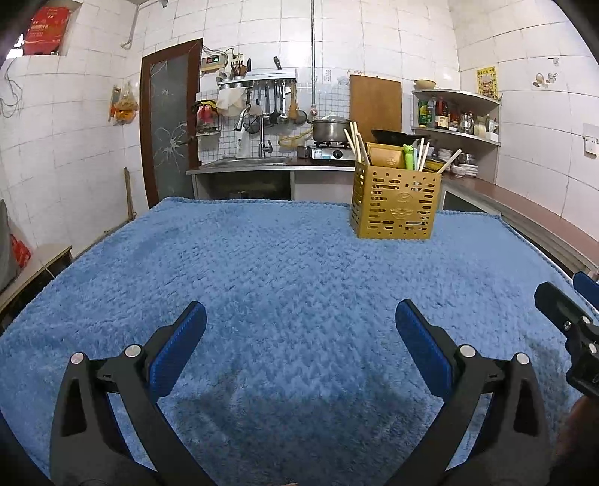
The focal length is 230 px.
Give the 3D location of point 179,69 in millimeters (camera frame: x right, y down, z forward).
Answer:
(-1018, -1436, 1377)

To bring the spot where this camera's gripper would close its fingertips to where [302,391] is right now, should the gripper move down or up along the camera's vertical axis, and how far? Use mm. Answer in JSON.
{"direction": "down", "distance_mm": 83}

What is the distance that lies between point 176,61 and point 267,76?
903 millimetres

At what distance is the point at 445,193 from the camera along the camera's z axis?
3.736ft

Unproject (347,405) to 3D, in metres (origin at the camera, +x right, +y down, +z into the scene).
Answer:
(0.036, 0.124, 0.136)

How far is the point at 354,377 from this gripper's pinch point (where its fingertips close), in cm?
9.5

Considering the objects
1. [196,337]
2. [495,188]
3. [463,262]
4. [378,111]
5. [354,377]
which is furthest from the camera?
[378,111]

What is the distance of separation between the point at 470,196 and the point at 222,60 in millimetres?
1916

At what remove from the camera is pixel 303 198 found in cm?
132.7

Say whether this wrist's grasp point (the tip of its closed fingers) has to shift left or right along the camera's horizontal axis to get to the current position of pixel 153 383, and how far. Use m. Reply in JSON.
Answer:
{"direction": "left", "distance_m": 0.048}

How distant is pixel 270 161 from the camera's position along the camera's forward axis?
1.39 meters

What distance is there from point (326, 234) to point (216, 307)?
24.1 cm

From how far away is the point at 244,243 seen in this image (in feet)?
1.22

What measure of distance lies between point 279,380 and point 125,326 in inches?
6.86

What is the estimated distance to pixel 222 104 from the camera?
138.0cm

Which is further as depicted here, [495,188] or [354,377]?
[495,188]

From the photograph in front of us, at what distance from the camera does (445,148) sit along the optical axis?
1526mm

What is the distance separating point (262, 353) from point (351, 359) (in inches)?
3.06

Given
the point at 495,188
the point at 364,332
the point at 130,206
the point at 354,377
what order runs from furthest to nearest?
the point at 130,206
the point at 495,188
the point at 364,332
the point at 354,377

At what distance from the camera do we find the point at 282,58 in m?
1.37

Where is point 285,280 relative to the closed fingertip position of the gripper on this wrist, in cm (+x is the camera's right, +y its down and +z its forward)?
(-1.6, 1.8, 15.4)

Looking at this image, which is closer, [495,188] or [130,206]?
[495,188]

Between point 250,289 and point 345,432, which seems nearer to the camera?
point 345,432

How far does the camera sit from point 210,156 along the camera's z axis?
1.71 meters

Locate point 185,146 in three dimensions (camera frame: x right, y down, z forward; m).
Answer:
(-0.967, -0.779, 1.690)

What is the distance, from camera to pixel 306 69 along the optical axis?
1.41 meters

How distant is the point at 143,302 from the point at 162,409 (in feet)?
0.47
